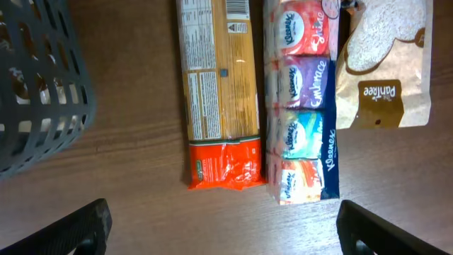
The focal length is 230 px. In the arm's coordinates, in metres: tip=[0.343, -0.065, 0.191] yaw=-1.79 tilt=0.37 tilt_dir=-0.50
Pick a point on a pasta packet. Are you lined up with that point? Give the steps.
Pasta packet: at (218, 93)
Where the gripper would land: (209, 146)
Gap right in the picture ≈ 0.010 m
Gap up in the picture ≈ 0.060 m
Picture right, in the arm's axes = (cos(yaw), sin(yaw)) = (cos(-1.79), sin(-1.79)) = (-0.217, -0.976)
Picture up, in the arm's axes = (-sin(yaw), cos(yaw)) = (0.976, -0.217)
Move = gap right * picture right + gap up * picture up = 0.010 * (-0.217, -0.976) + 0.060 * (0.976, -0.217) = (0.056, -0.023) m
Target = tip + move = (0.343, -0.065) + (0.056, -0.023) = (0.399, -0.088) m
Length of the move = sqrt(0.056^2 + (-0.023)^2) = 0.061 m
Lined up (within 0.02 m)? 0.061 >= 0.02, so no
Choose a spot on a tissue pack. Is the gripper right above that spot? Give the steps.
Tissue pack: at (304, 100)
Where the gripper would land: (209, 146)
Gap right in the picture ≈ 0.098 m
Gap up in the picture ≈ 0.052 m
Picture right, in the arm's axes = (cos(yaw), sin(yaw)) = (cos(-1.79), sin(-1.79)) = (-0.217, -0.976)
Picture up, in the arm's axes = (-sin(yaw), cos(yaw)) = (0.976, -0.217)
Move = gap right * picture right + gap up * picture up = 0.098 * (-0.217, -0.976) + 0.052 * (0.976, -0.217) = (0.029, -0.107) m
Target = tip + move = (0.343, -0.065) + (0.029, -0.107) = (0.372, -0.172) m
Length of the move = sqrt(0.029^2 + (-0.107)^2) = 0.111 m
Lined up (within 0.02 m)? 0.111 >= 0.02, so no
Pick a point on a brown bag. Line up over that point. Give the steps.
Brown bag: at (386, 71)
Where the gripper would land: (209, 146)
Gap right in the picture ≈ 0.229 m
Gap up in the picture ≈ 0.092 m
Picture right, in the arm's axes = (cos(yaw), sin(yaw)) = (cos(-1.79), sin(-1.79)) = (-0.217, -0.976)
Picture up, in the arm's axes = (-sin(yaw), cos(yaw)) = (0.976, -0.217)
Move = gap right * picture right + gap up * picture up = 0.229 * (-0.217, -0.976) + 0.092 * (0.976, -0.217) = (0.040, -0.243) m
Target = tip + move = (0.343, -0.065) + (0.040, -0.243) = (0.383, -0.308) m
Length of the move = sqrt(0.040^2 + (-0.243)^2) = 0.246 m
Lined up before the move (within 0.02 m)? 0.246 >= 0.02, so no
